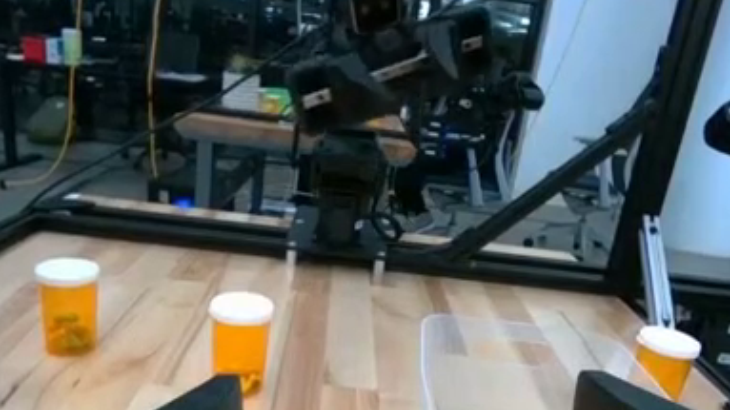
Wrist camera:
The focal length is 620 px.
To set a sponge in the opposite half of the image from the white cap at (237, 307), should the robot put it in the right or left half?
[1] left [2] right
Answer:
[2]
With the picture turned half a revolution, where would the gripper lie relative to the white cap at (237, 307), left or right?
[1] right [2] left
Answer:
[2]
